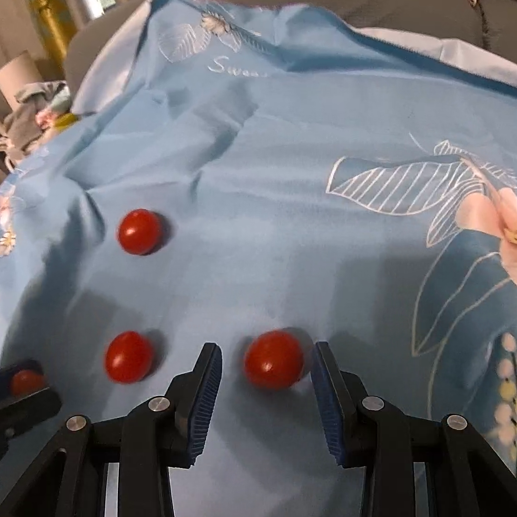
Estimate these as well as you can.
Question: I'm about to grab the red tomato seen at <274, 359>. How wide is it?
[1] 2.6 centimeters [2] 1.4 centimeters
Answer: 1

Question: which of the red tomato seen at <274, 359> and the blue flowered cloth seen at <349, 188> does the camera see from farther away
[1] the blue flowered cloth [2] the red tomato
Answer: 1

